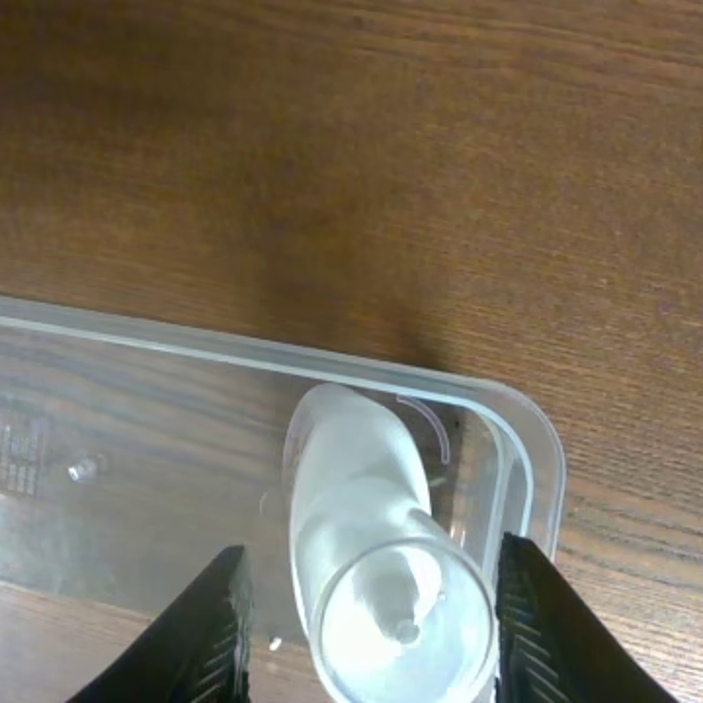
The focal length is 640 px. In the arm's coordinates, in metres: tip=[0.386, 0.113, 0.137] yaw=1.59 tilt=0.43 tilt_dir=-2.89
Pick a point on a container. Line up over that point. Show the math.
Container: pixel (8, 455)
Spot straight below the gripper: (391, 437)
Gap right in the image ≈ -0.157 m
Gap up in the image ≈ -0.011 m
Image right, in the arm's axes = (cos(yaw), sin(yaw)) = (cos(1.59), sin(1.59)) = (-0.019, 1.000)
Image up, in the arm's axes = (-sin(yaw), cos(yaw)) = (-1.000, -0.019)
Move = gap right × image right + gap up × image up = -0.157 × (-0.019, 1.000) + (-0.011) × (-1.000, -0.019) = (0.014, -0.157) m
Target = tip + move = (0.386, 0.113) + (0.014, -0.157) = (0.400, -0.044) m
Distance to move = √(0.014² + (-0.157)²) = 0.158 m
Already lined up (within 0.02 m)? 0.158 ≥ 0.02, so no
